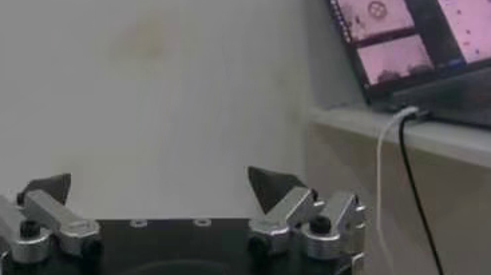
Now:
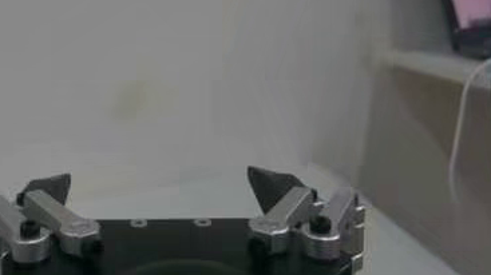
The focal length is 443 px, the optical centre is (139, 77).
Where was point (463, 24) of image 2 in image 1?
[372, 80]
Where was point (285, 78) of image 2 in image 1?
[217, 145]
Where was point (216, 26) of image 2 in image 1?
[143, 100]
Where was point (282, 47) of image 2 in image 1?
[211, 115]
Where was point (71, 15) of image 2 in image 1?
out of view
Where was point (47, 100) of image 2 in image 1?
out of view
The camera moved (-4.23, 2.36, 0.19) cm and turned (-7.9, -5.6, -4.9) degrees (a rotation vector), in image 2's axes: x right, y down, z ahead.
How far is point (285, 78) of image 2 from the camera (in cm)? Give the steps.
Same point in image 1: (217, 145)
Lens distortion: small
Without the rotation = (217, 145) rotated by (7.9, 5.6, 4.9) degrees = (258, 93)
Disparity in x = 258 - 285 = -27 px
Pixels from centre = 258 - 139 = 119 px
Depth = (focal length · move right - pixels from centre · move ahead) / disparity = (443 · (-4.23) - 119 · 0.19) / (-27) = (-1873.89 - 22.61) / (-27) = -1896.5 / (-27) = 70.2 cm
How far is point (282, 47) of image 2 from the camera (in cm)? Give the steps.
Same point in image 1: (211, 115)
Lens distortion: small
Without the rotation = (211, 115) rotated by (7.9, 5.6, 4.9) degrees = (255, 62)
Disparity in x = 255 - 282 = -27 px
Pixels from centre = 255 - 139 = 116 px
Depth = (focal length · move right - pixels from centre · move ahead) / disparity = (443 · (-4.23) - 116 · 0.19) / (-27) = (-1873.89 - 22.04) / (-27) = -1895.93 / (-27) = 70.2 cm
